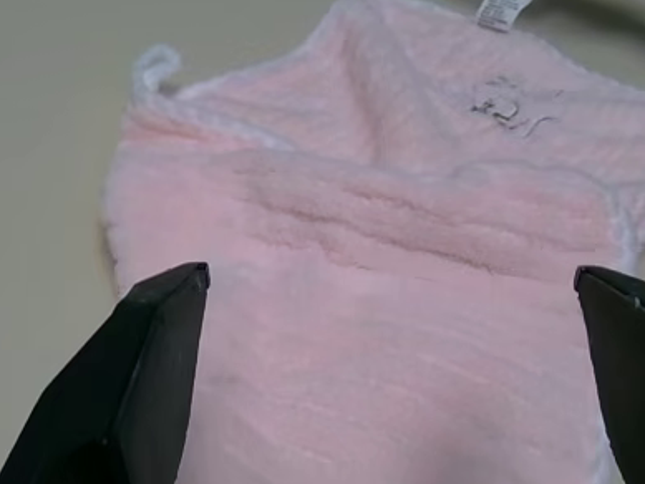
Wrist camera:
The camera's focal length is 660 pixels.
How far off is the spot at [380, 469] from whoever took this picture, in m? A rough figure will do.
0.20 m
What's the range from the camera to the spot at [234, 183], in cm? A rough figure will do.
26 cm
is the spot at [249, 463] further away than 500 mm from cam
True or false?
false
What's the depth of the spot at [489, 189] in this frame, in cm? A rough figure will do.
24 cm
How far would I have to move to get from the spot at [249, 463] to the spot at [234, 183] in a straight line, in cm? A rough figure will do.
11 cm
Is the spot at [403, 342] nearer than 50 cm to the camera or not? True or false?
true
